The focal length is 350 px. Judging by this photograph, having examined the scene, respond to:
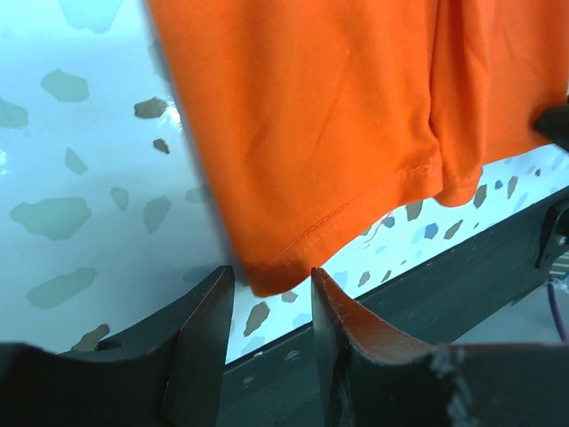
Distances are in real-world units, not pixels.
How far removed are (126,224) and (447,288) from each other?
0.239 meters

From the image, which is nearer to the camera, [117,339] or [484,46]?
[117,339]

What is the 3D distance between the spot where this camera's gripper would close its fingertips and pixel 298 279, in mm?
17

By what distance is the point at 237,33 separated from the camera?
0.106 meters

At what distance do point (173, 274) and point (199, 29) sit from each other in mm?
88

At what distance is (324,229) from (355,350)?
9.5cm

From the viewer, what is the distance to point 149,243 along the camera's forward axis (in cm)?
12.6

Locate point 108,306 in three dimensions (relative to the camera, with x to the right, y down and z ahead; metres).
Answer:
(-0.068, 0.034, 0.128)

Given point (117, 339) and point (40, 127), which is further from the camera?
point (40, 127)

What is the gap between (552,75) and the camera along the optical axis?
0.192 metres

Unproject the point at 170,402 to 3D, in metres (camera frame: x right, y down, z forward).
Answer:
(-0.023, 0.036, 0.066)

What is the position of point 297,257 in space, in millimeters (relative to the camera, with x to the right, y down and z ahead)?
(3, 18, 154)

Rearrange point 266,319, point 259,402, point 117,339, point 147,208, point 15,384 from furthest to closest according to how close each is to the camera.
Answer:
point 259,402, point 266,319, point 147,208, point 117,339, point 15,384

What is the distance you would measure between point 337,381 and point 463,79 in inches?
5.49

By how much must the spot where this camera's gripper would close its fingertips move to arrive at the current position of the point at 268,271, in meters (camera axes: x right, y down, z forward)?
(-0.001, 0.000, 0.003)

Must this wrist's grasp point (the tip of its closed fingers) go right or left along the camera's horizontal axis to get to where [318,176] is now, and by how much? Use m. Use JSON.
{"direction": "right", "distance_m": 0.020}

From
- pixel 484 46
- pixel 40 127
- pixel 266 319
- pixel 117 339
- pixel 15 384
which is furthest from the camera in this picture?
pixel 266 319

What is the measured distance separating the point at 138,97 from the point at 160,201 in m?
0.035

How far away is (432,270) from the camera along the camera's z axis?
246 mm

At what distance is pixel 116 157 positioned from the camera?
0.356ft

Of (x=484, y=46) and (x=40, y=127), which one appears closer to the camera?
(x=40, y=127)

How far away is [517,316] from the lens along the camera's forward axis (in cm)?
39.0

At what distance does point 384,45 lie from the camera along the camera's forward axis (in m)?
0.134

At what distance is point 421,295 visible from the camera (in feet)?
0.825

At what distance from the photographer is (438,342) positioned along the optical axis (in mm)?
300

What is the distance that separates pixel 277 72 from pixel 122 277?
0.301ft

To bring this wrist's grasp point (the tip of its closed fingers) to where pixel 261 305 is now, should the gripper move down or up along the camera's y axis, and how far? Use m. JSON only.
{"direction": "down", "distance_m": 0.020}
